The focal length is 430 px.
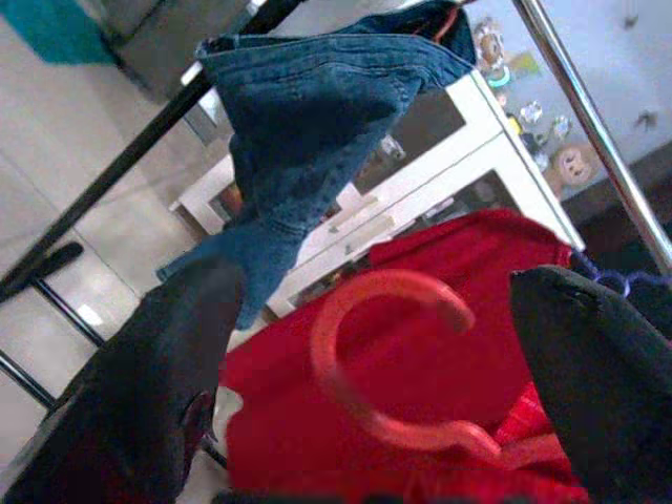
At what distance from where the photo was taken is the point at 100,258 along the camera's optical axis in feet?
3.02

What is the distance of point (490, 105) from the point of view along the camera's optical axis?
3.201 feet

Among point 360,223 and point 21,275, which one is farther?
point 360,223

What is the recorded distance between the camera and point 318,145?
43.8cm

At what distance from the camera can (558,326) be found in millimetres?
81

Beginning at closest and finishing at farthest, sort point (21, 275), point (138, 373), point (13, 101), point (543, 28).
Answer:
1. point (138, 373)
2. point (543, 28)
3. point (21, 275)
4. point (13, 101)

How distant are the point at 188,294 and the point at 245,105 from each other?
1.293 feet

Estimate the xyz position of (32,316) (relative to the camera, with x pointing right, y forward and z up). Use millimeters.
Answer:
(-541, 739, -112)

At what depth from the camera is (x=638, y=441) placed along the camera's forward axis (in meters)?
0.06

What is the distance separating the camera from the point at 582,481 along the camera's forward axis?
0.08m

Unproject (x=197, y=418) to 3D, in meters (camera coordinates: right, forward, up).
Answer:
(-0.025, 0.075, -0.029)

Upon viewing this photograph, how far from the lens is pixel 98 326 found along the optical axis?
2.757 feet

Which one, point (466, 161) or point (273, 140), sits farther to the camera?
point (466, 161)

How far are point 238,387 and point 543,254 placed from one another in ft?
1.92

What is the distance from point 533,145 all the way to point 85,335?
1.25m

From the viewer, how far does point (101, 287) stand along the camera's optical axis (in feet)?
2.92

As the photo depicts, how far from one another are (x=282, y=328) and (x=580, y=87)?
0.57m
